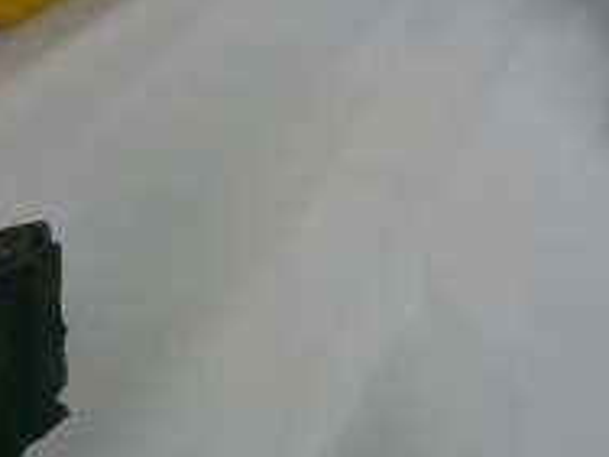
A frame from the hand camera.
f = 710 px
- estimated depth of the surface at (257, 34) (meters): 0.291
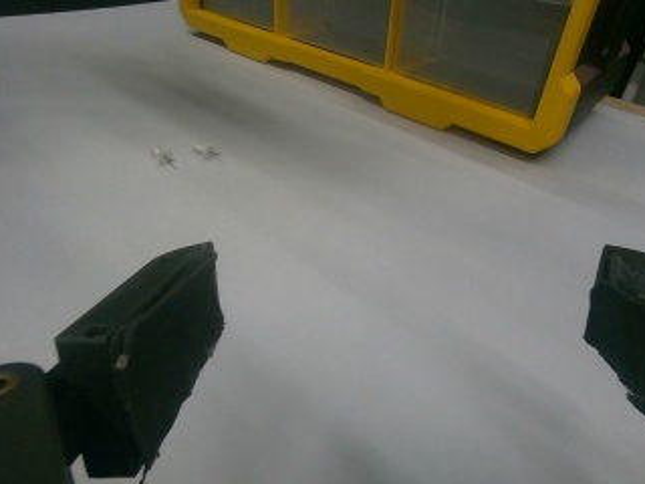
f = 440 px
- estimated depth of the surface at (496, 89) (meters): 0.277
